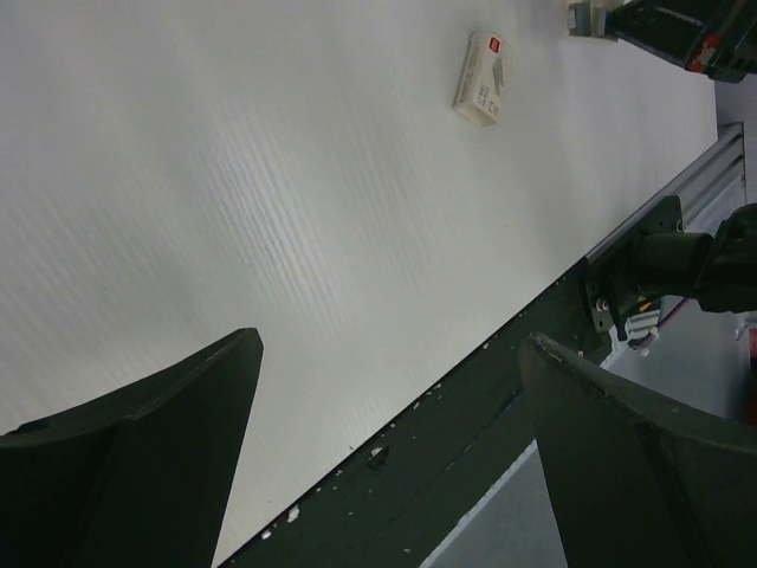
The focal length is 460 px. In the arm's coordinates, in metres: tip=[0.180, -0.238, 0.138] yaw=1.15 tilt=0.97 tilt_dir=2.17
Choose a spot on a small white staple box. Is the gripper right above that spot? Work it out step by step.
Small white staple box: pixel (481, 82)
Spot straight below the gripper: (252, 304)
Gap right in the image: about 0.152 m
Gap up in the image: about 0.138 m
Image right, in the arm's axes = (cos(yaw), sin(yaw)) = (cos(1.15), sin(1.15)) = (0.408, 0.913)
Image up, in the arm's axes = (-sin(yaw), cos(yaw)) = (-0.913, 0.408)
Move = gap right * image right + gap up * image up = 0.152 * (0.408, 0.913) + 0.138 * (-0.913, 0.408) = (-0.064, 0.195) m
New position = tip + move = (0.180, -0.238) + (-0.064, 0.195) = (0.116, -0.043) m
Distance to move = sqrt((-0.064)^2 + 0.195^2) = 0.205 m
Lined up (within 0.02 m)? 0.205 >= 0.02, so no
